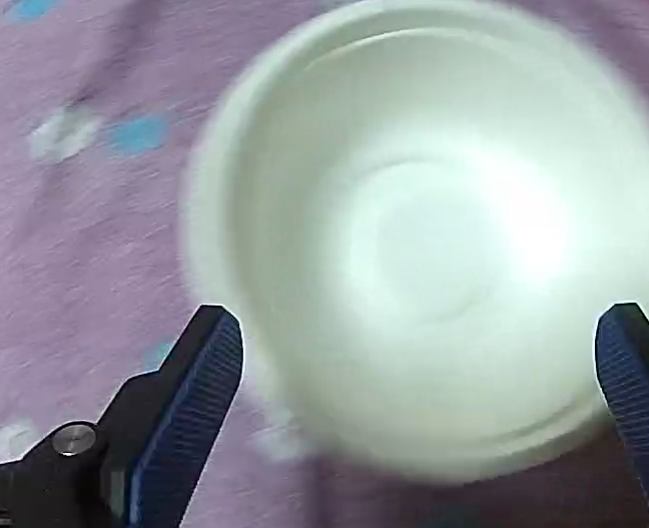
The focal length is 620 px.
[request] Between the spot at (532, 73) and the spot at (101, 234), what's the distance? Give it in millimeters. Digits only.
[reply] 168
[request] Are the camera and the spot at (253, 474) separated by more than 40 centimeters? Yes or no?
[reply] no
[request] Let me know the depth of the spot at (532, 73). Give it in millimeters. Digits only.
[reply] 197
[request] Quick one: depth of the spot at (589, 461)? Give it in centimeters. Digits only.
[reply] 20.5
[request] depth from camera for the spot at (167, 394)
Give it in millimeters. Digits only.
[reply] 93
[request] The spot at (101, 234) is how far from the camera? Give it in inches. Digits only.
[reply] 8.8
